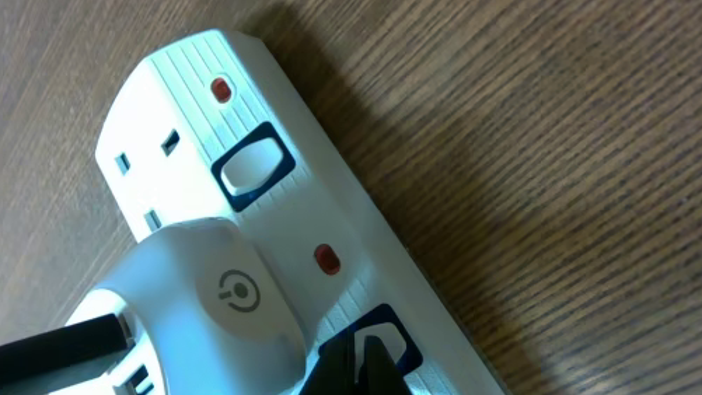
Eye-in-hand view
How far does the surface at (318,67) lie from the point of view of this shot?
12.8 cm
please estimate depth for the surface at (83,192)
20.6 cm
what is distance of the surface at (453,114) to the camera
10.8 cm
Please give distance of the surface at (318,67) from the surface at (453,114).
4.3 cm
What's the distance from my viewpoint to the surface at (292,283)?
10.7 cm
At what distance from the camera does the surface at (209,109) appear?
12.3 cm
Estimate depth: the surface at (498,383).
10.8 cm
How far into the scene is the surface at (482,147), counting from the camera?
10.5 cm
